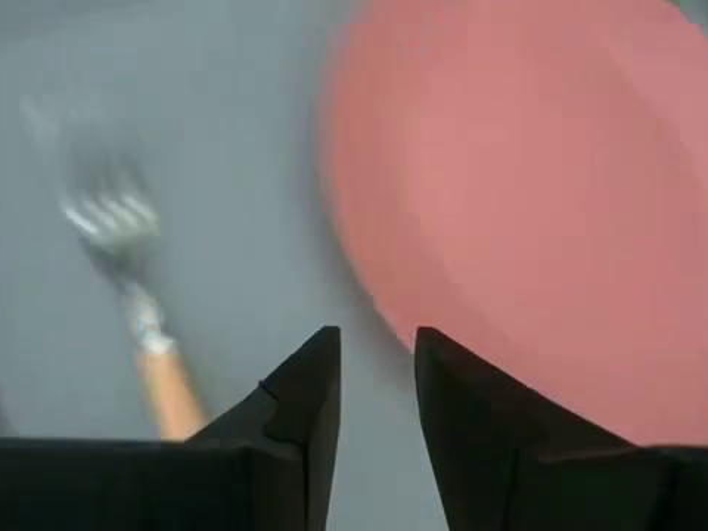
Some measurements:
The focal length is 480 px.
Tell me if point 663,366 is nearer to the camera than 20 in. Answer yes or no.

yes

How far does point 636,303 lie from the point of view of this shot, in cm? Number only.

22.5

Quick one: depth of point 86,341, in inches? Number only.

6.5

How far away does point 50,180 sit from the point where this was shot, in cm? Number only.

17.5

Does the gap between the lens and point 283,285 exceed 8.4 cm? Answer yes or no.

yes

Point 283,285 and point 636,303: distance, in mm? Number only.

162

